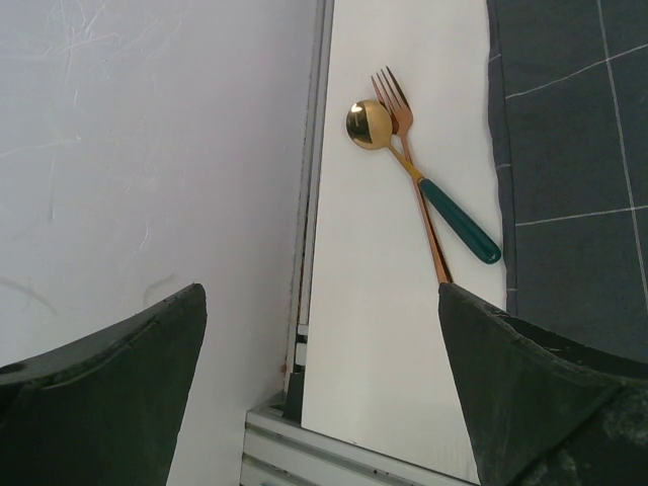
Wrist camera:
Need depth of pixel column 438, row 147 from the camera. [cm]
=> The depth is 32.1 centimeters.
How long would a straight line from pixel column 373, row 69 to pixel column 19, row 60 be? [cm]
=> Looks like 27.7 centimeters.
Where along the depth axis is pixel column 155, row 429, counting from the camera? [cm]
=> I'd estimate 10.5 centimeters.
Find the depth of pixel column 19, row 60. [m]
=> Somewhere near 0.258 meters.
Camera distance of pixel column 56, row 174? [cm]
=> 27.3 centimeters.
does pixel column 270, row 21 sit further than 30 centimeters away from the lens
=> Yes
